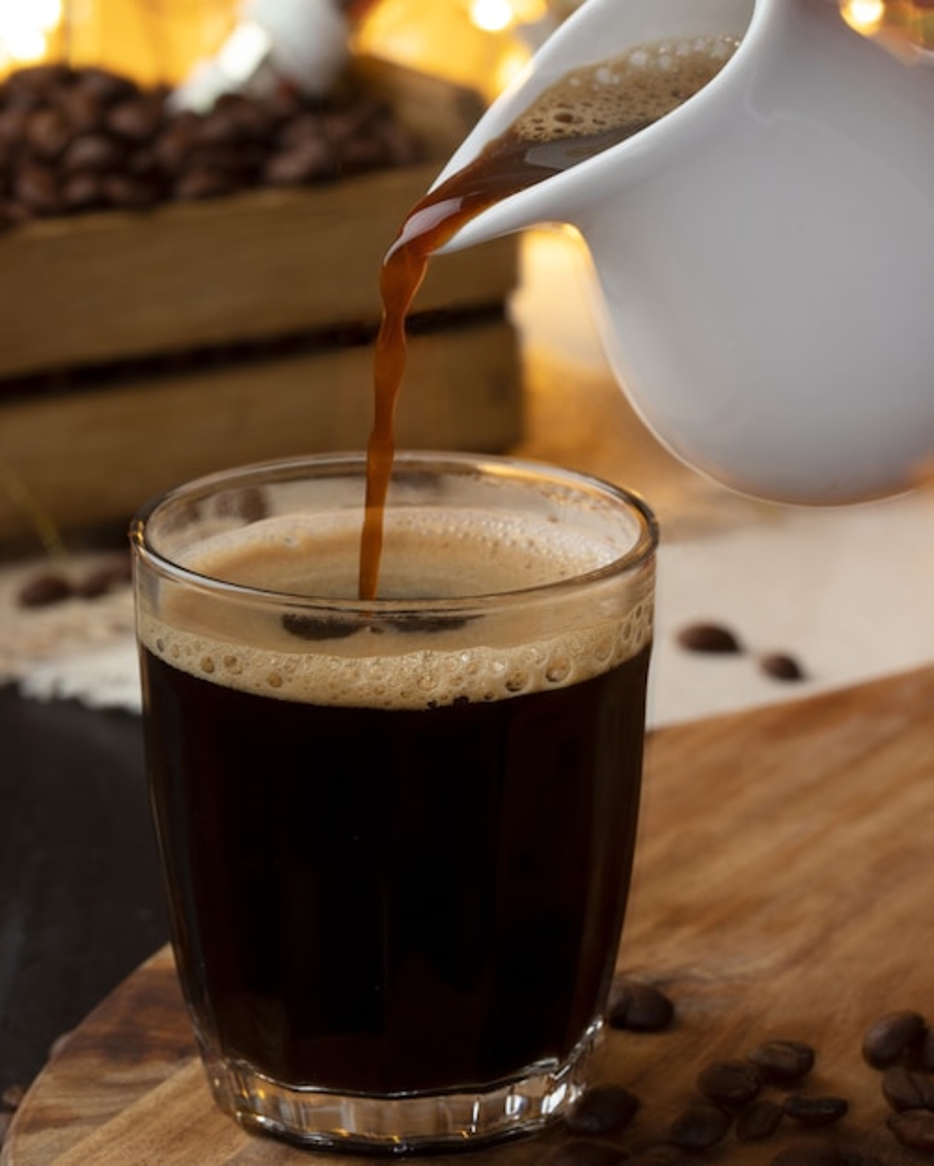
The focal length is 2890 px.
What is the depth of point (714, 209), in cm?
38.3
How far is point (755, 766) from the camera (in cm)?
51.8
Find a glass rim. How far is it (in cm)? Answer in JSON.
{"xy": [401, 466], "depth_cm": 43.1}
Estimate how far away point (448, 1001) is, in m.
0.400
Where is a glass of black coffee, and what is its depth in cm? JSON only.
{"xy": [394, 785], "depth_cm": 38.5}
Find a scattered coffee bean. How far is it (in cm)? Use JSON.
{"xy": [603, 1111], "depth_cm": 41.0}
